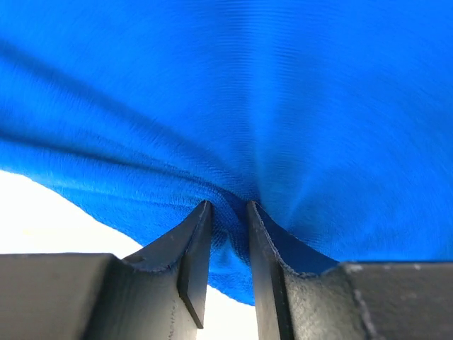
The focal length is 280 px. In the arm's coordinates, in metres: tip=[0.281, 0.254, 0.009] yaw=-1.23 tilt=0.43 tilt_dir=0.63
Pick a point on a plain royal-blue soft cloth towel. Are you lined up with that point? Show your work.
Plain royal-blue soft cloth towel: pixel (308, 108)
Where the gripper would land: (229, 207)
Offset right in the image ≈ 0.036 m
Offset up in the image ≈ 0.053 m
Image right, in the arm's axes = (cos(yaw), sin(yaw)) = (cos(-1.23), sin(-1.23)) = (0.334, -0.942)
Image up, in the arm's axes = (-sin(yaw), cos(yaw)) = (0.942, 0.334)
Move = offset right × image right + offset up × image up = 0.036 × (0.334, -0.942) + 0.053 × (0.942, 0.334) = (0.062, -0.016) m
Goal = tip + move = (0.281, 0.254) + (0.062, -0.016) = (0.343, 0.238) m
Length of the move = √(0.062² + (-0.016)²) = 0.064 m
Lined up (within 0.02 m)? 0.064 ≥ 0.02, so no
